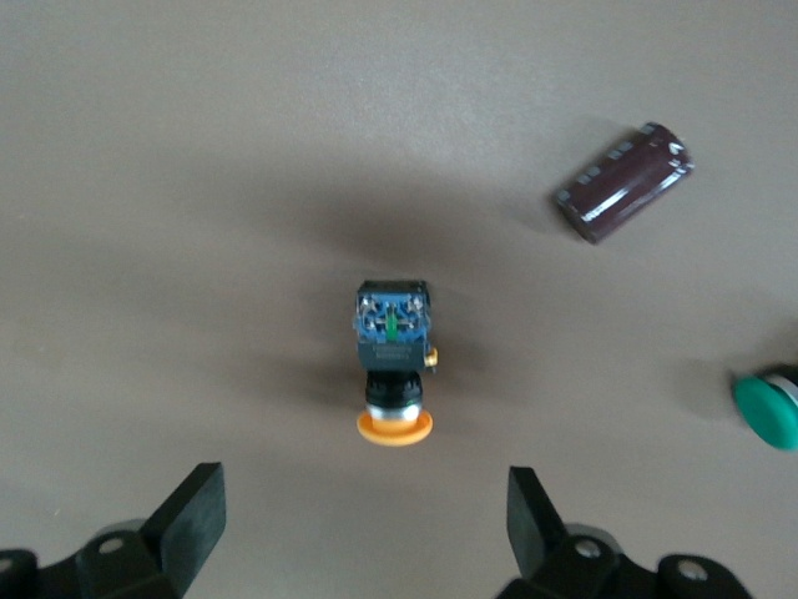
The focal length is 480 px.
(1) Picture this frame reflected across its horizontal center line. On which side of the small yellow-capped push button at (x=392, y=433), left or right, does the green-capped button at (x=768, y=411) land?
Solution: right
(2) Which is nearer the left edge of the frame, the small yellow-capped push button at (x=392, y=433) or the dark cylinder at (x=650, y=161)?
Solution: the small yellow-capped push button
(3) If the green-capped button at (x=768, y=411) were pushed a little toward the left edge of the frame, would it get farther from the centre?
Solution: no
